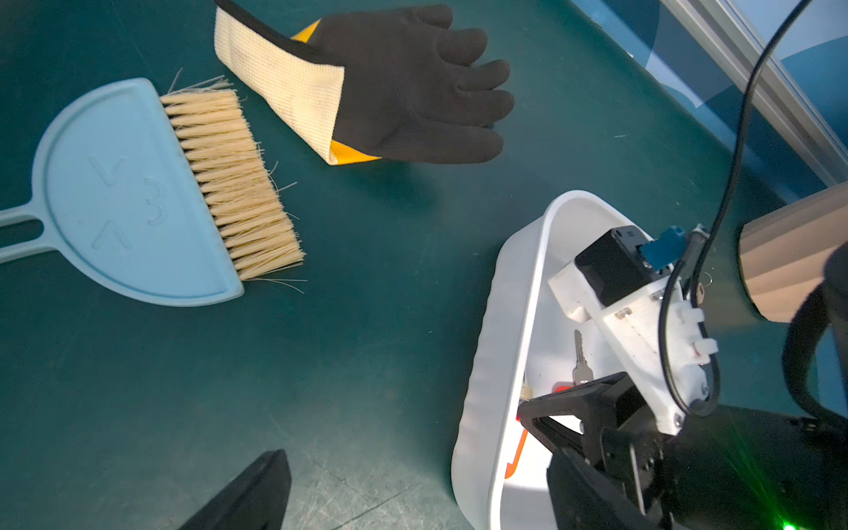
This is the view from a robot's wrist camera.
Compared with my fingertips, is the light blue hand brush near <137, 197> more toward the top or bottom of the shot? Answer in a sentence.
The light blue hand brush near <137, 197> is nearer the top of the shot than the fingertips.

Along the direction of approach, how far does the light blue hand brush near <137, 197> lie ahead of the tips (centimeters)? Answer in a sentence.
The along-axis distance from the fingertips to the light blue hand brush near <137, 197> works out to 9.4 centimeters.

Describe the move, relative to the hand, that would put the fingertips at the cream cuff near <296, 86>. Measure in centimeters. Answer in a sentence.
Reaching the cream cuff near <296, 86> means the fingers travel 7.3 centimeters to the left, 10.6 centimeters up and 14.4 centimeters forward.

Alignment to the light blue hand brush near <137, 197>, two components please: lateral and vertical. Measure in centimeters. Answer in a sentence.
In the wrist camera view, aligning the jaws with the light blue hand brush near <137, 197> takes a move of 14.7 centimeters to the left and 5.5 centimeters up.

